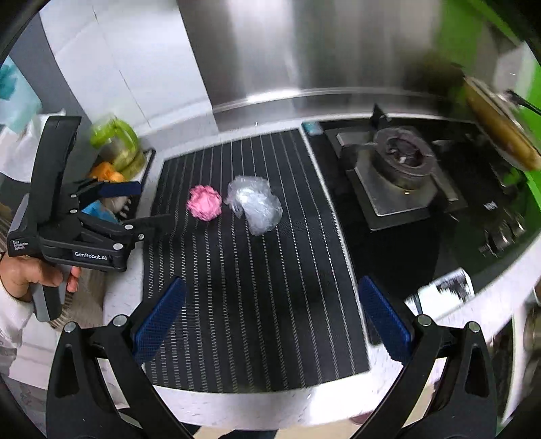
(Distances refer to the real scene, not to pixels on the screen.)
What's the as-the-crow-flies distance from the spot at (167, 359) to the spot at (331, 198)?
13.1 inches.
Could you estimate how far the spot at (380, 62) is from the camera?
12.0 inches.
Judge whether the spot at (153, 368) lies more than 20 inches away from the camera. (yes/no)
No.
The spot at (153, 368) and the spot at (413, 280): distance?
14.7 inches.
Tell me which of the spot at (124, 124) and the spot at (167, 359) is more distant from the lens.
The spot at (124, 124).
